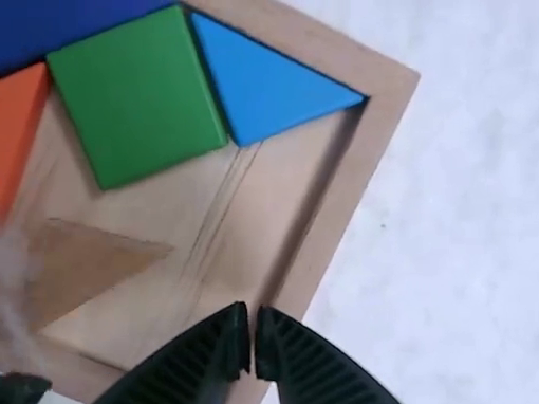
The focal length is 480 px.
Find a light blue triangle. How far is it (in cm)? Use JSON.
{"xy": [270, 85], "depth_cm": 12.0}
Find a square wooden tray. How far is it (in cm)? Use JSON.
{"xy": [344, 212], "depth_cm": 13.3}
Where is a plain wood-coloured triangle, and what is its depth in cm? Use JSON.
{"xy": [74, 264], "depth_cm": 13.5}
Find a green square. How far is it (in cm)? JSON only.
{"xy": [132, 95], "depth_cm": 11.8}
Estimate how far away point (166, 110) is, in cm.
11.9
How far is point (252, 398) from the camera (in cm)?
14.3
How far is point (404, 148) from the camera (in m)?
0.133
